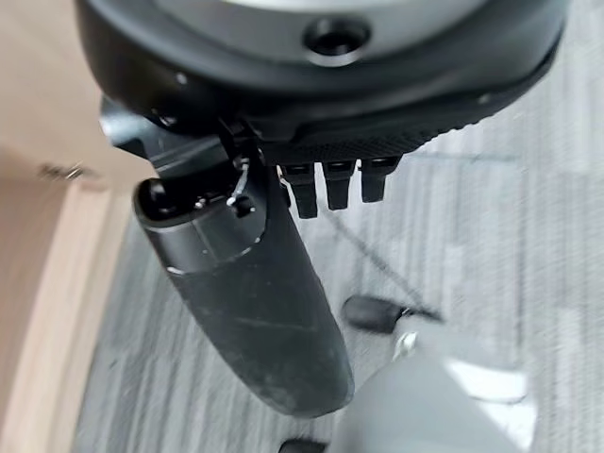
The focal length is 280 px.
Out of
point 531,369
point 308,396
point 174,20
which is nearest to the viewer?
point 174,20

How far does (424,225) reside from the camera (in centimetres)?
59.1

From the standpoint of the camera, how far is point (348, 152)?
0.070 m

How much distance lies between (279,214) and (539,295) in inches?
25.98

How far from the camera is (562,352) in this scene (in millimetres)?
517

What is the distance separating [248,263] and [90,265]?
65.9cm

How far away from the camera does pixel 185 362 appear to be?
23.60 inches

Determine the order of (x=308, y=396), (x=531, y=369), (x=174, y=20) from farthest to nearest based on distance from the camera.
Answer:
(x=531, y=369) > (x=308, y=396) > (x=174, y=20)

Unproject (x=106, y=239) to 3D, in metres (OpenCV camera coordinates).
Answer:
(-0.421, 0.006, 0.613)

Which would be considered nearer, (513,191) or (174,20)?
(174,20)

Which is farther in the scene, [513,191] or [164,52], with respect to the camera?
[513,191]

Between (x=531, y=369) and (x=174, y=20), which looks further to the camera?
(x=531, y=369)

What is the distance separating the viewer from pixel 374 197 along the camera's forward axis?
5.59 inches

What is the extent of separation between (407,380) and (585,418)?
1.829ft

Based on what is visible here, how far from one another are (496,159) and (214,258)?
69.4cm

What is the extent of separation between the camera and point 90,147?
42.2 cm

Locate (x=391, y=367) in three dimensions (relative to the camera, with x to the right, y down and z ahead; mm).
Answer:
(72, 105, 228)

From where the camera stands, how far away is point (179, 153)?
6.3 centimetres

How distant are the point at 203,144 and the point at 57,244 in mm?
713

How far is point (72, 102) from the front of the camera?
0.323m

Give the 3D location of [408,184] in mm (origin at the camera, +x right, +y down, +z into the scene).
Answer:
(229, -111, 610)

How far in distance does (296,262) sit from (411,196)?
0.575m

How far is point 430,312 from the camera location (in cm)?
55.6
